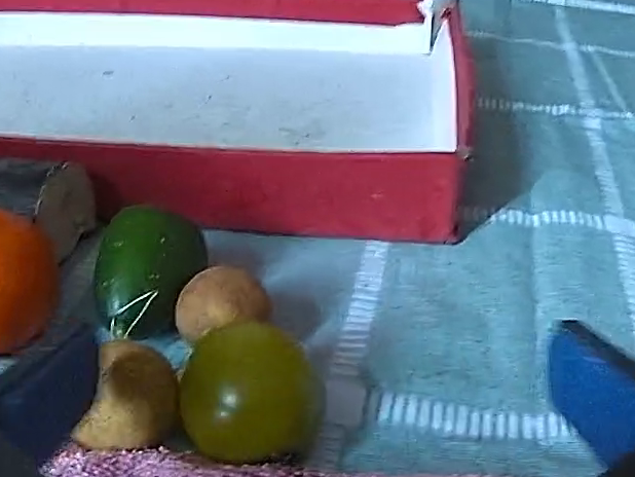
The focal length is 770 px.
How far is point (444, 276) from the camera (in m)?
0.245
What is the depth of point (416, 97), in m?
0.370
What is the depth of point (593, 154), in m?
0.324
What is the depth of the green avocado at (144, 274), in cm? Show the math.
Real span ≈ 2.7 cm
Edge pixels: (94, 265), (188, 282)
Span in pixels = sqrt((188 - 94)^2 + (282 - 265)^2) = 96 px
Depth = focal length * real span / span in pixels = 770 * 2.7 / 96 = 21.7 cm
